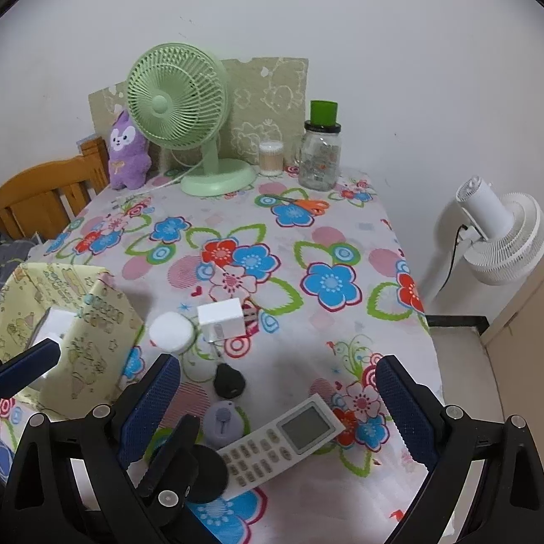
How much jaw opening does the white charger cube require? 4.5 centimeters
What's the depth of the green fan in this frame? 31.4 centimeters
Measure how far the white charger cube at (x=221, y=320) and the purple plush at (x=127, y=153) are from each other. 52.2 centimeters
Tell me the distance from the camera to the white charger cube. 24.7 centimeters
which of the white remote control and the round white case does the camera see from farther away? the round white case
